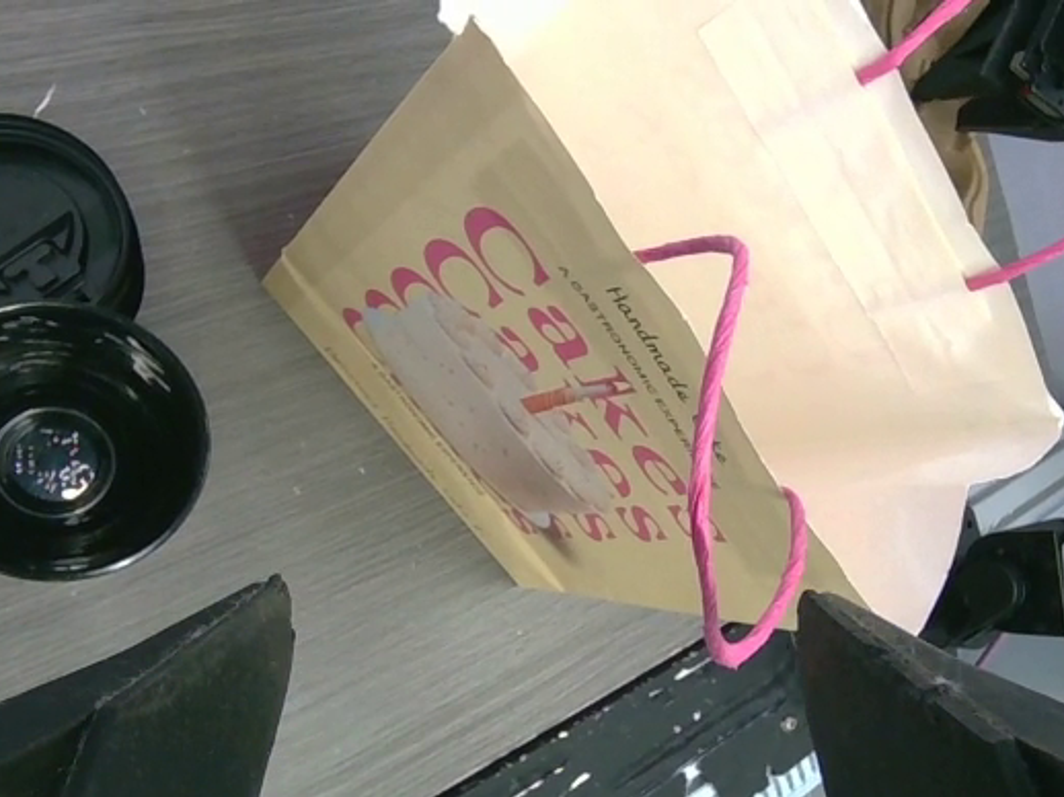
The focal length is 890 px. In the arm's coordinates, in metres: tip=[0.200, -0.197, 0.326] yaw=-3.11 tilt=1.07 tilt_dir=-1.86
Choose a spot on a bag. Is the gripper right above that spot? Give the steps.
Bag: at (572, 179)
Spot straight below the gripper: (221, 596)
Error right in the image ~ 0.032 m
Error up in the image ~ 0.101 m
Image right, in the arm's axes = (cos(yaw), sin(yaw)) = (cos(-3.11), sin(-3.11)) = (-1.000, -0.032)
Image up, in the arm's axes = (-sin(yaw), cos(yaw)) = (0.032, -1.000)
Move = error right * image right + error up * image up = 0.032 * (-1.000, -0.032) + 0.101 * (0.032, -1.000) = (-0.029, -0.102) m
Target = tip + move = (0.200, -0.197) + (-0.029, -0.102) = (0.171, -0.299) m
Length of the move = sqrt((-0.029)**2 + (-0.102)**2) = 0.106 m
Lined up (within 0.02 m)? 0.106 >= 0.02, so no
